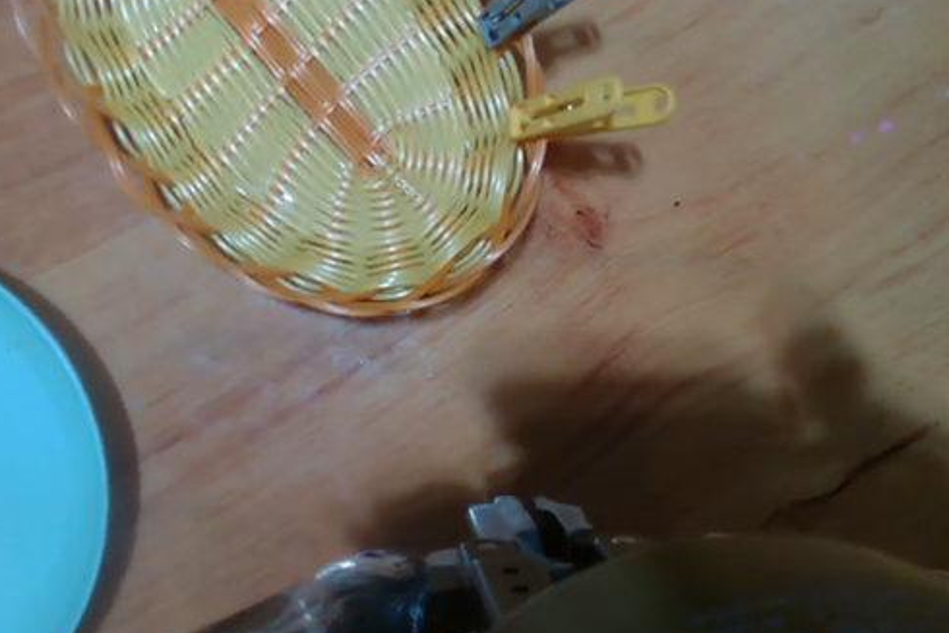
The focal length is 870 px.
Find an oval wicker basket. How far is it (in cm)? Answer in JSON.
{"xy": [289, 101], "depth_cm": 33.7}
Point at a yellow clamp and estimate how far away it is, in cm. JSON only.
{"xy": [589, 109], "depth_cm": 26.7}
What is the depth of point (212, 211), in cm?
32.4
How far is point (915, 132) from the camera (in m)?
0.342
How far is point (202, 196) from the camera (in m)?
0.327
